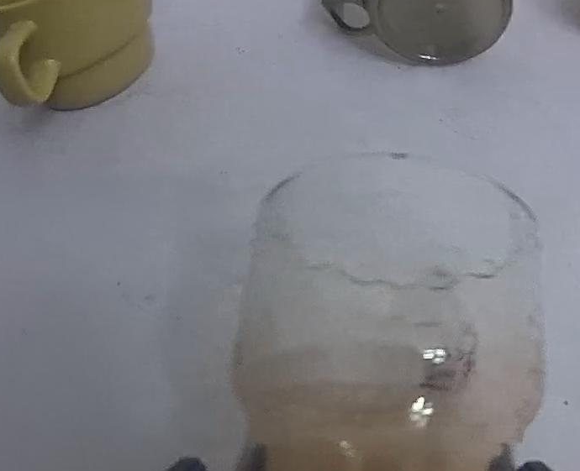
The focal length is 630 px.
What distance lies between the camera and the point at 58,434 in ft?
0.628

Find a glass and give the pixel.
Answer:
(387, 383)

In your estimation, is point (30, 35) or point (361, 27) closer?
point (30, 35)

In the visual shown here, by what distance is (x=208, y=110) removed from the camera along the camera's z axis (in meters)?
0.299

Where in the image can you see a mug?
(68, 18)

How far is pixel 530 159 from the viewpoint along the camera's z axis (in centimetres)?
25.5

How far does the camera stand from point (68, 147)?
29.5 cm

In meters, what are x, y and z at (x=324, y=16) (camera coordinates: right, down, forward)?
(0.018, -0.129, 0.351)

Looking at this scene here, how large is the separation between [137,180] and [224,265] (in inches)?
2.70

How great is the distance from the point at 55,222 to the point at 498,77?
21.9 cm

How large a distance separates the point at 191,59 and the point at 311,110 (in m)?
0.088

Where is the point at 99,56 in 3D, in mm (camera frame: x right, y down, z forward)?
(-94, -90, 291)

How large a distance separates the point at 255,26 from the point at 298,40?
0.111 ft

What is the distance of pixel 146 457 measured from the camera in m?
0.182

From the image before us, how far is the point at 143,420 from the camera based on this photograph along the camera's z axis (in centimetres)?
19.2

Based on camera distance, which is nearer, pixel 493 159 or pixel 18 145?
pixel 493 159

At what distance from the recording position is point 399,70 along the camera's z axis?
30.5cm

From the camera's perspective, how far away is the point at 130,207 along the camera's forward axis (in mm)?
259

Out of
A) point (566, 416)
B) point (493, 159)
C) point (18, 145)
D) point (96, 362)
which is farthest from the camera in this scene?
point (18, 145)
